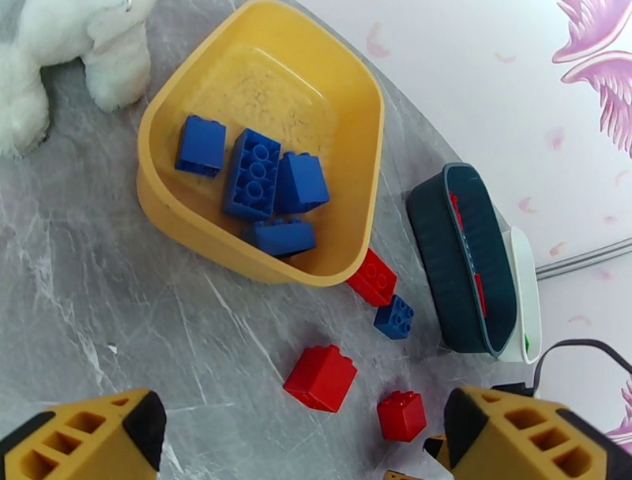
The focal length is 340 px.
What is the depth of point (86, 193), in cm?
17.4
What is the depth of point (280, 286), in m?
0.250
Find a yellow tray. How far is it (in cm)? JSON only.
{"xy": [271, 73], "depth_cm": 29.9}
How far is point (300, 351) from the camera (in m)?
0.246
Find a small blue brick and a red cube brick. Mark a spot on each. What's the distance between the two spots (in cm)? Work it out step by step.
Small blue brick: pixel (393, 317), depth ≈ 29.3 cm
Red cube brick: pixel (321, 377), depth ≈ 21.4 cm
Offset in the image plane ≈ 7.4 cm
Depth offset = 29.3 − 21.4 = 7.9 cm
Distance = √(offset in the image plane² + depth offset²) = √(7.4² + 7.9²) = 10.8 cm
